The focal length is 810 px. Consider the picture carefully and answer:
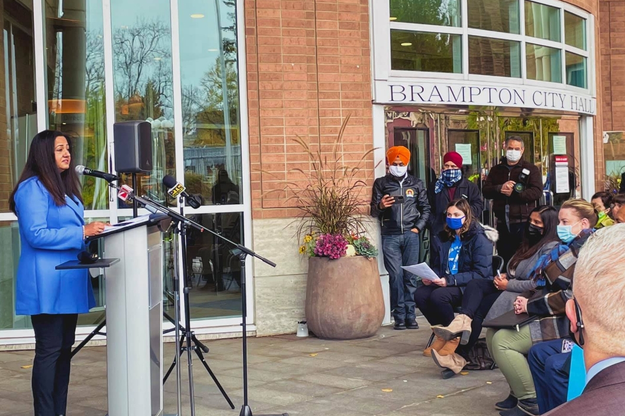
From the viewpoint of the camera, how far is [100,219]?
8023mm

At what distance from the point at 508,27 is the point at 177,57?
4.29m

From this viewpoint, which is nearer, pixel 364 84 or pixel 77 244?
pixel 77 244

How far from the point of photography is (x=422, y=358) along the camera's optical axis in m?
7.00

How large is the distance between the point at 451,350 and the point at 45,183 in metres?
3.32

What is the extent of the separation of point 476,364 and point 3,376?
3891 mm

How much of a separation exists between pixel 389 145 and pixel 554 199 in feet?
10.8

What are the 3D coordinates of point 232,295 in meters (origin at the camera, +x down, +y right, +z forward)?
(0.91, -0.83, 8.39)

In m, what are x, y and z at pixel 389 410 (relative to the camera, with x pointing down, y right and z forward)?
(1.33, 0.51, 5.31)

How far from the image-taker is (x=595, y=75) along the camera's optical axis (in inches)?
461

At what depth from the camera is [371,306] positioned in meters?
7.97

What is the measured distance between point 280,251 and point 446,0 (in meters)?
3.65

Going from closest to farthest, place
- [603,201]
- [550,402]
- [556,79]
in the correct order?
1. [550,402]
2. [603,201]
3. [556,79]

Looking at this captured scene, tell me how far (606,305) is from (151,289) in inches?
136

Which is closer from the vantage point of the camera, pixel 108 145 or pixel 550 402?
pixel 550 402

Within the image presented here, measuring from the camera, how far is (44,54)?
798cm

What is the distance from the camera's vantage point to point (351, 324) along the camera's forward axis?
25.9ft

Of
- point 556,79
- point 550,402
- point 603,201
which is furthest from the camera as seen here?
point 556,79

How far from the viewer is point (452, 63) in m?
9.57

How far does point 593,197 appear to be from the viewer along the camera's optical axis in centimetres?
758

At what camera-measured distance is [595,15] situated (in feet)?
38.6

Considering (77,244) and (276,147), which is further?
(276,147)

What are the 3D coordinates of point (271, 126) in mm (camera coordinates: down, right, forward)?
(-848, -427, 8406)
